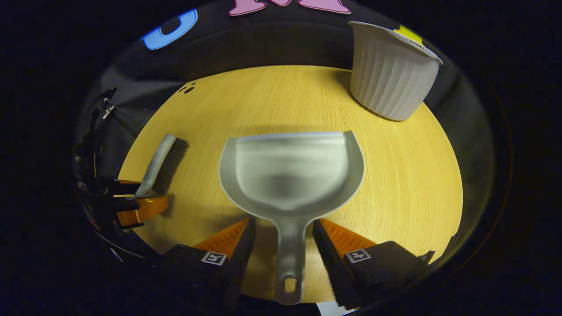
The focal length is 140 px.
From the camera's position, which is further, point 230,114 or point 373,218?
point 230,114

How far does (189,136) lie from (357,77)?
41.7 centimetres

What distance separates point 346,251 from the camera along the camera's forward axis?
0.250 ft

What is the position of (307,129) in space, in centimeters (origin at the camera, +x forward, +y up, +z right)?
(24.7, 6.7, 4.6)

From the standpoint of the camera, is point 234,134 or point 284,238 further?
point 234,134

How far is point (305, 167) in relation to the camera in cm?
19.3

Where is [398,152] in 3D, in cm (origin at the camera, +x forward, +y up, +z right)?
(20.6, 2.0, 23.0)

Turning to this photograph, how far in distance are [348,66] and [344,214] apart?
56.0 centimetres

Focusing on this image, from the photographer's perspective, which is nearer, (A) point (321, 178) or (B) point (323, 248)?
(B) point (323, 248)

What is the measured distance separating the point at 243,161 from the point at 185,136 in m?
0.201

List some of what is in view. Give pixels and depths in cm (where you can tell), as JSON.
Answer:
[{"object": "broom", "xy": [160, 162]}, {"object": "white ribbed garbage bin", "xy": [391, 72]}, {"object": "grey dustpan", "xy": [292, 171], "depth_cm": 19.4}]

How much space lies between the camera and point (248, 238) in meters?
0.112

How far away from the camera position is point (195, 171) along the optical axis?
0.732 ft

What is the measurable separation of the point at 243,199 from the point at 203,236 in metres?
0.108

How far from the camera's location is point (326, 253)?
3.48 inches

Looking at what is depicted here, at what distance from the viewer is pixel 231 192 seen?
0.159 m

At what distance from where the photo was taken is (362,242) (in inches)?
3.26

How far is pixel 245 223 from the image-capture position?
5.38 inches
